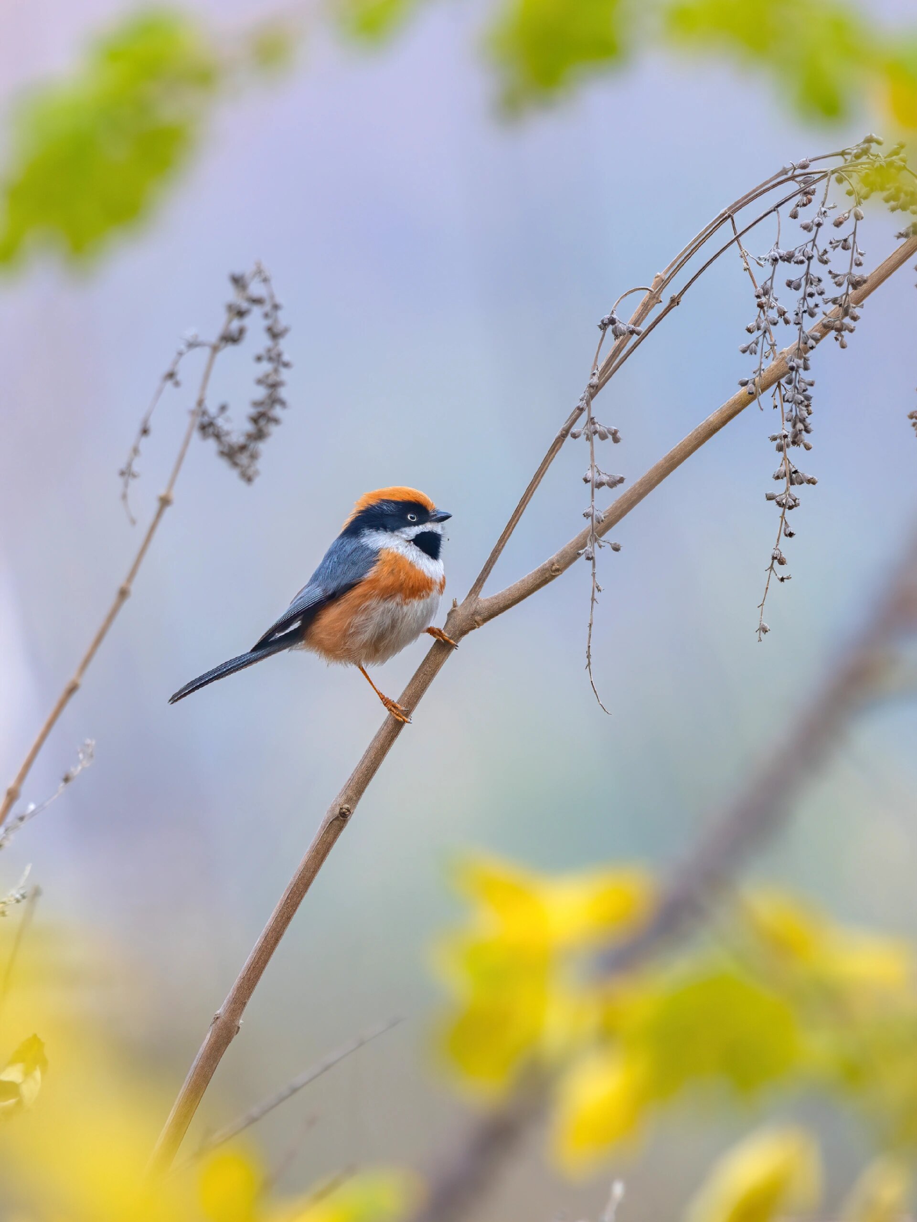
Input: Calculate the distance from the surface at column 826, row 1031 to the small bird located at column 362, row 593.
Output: about 0.264 m
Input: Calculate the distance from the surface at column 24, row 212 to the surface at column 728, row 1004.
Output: about 0.200 m
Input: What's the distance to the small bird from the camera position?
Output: about 0.458 m
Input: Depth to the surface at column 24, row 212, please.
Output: about 0.304 m
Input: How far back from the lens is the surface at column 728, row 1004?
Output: about 0.210 m
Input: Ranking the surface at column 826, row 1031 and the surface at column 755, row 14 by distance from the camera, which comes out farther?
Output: the surface at column 755, row 14
